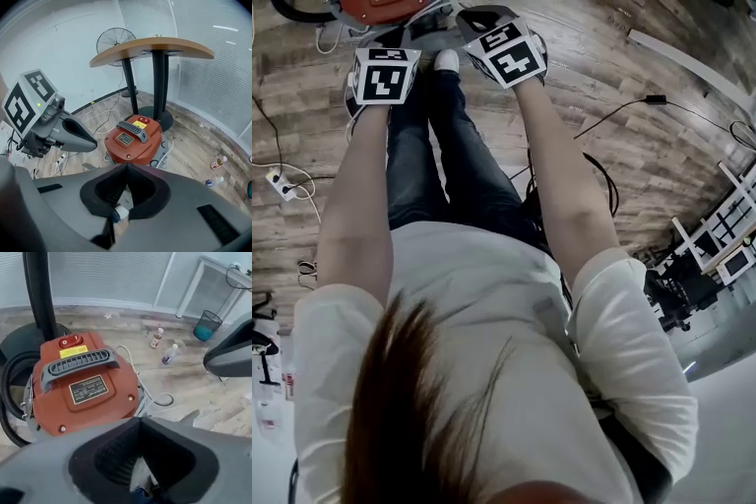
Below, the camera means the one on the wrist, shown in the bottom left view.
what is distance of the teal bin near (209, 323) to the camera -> 0.98 meters.
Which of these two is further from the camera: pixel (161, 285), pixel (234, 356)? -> Pixel (161, 285).
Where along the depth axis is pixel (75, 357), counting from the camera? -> 0.20 meters.
